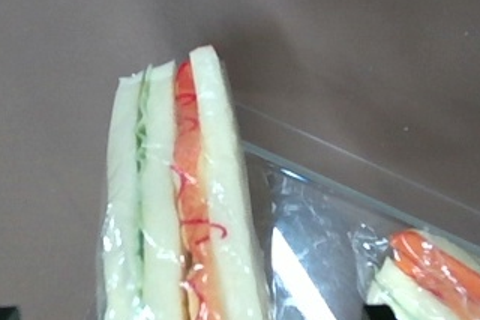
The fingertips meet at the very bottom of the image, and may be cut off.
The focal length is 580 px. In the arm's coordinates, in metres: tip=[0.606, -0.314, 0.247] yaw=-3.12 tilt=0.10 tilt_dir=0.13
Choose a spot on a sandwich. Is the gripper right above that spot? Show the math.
Sandwich: at (183, 260)
Where the gripper would land: (214, 261)
Offset right in the image ≈ -0.011 m
Offset up in the image ≈ -0.001 m
Image right, in the arm's axes = (cos(yaw), sin(yaw)) = (cos(-3.12), sin(-3.12)) = (-1.000, -0.022)
Image up, in the arm's axes = (-sin(yaw), cos(yaw)) = (0.022, -1.000)
Move = offset right * image right + offset up * image up = -0.011 * (-1.000, -0.022) + (-0.001) * (0.022, -1.000) = (0.011, 0.001) m
Target = tip + move = (0.606, -0.314) + (0.011, 0.001) = (0.617, -0.313) m
Length of the move = sqrt(0.011^2 + 0.001^2) = 0.011 m
Lined up (within 0.02 m)? 0.011 < 0.02, so yes
